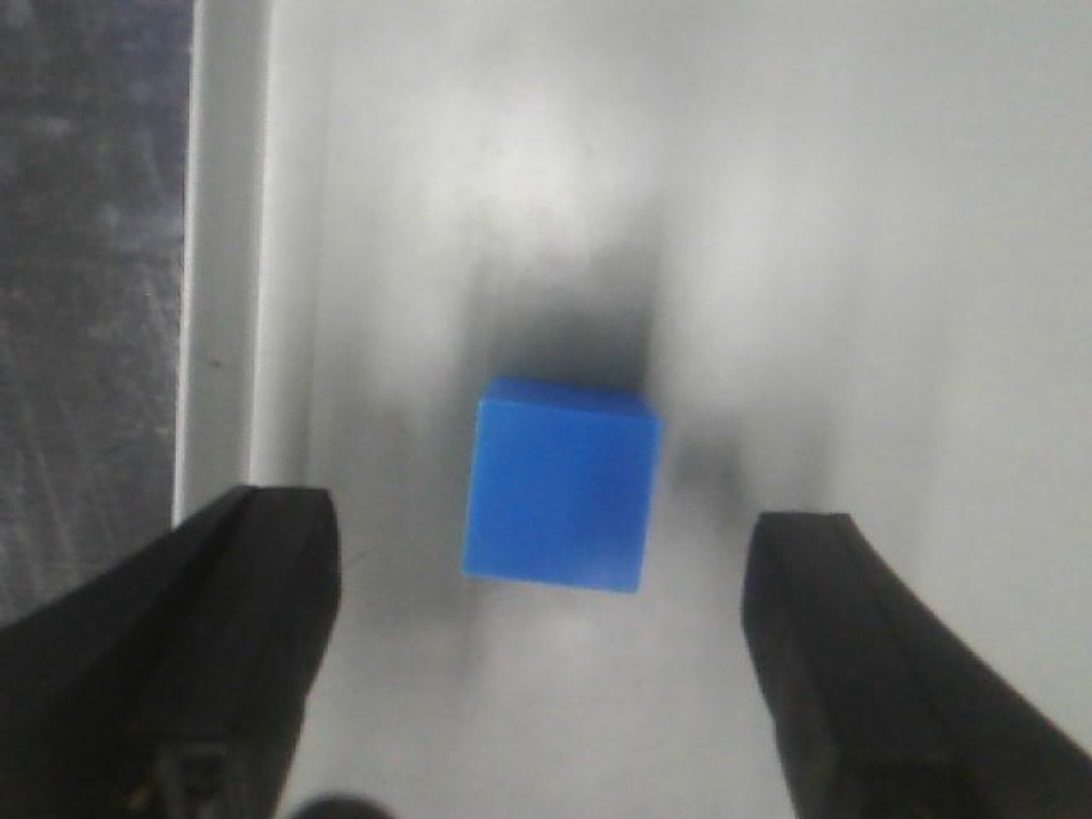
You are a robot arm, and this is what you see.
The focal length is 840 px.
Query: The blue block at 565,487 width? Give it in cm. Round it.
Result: Approximately 4 cm
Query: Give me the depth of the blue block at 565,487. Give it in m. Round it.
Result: Approximately 0.17 m
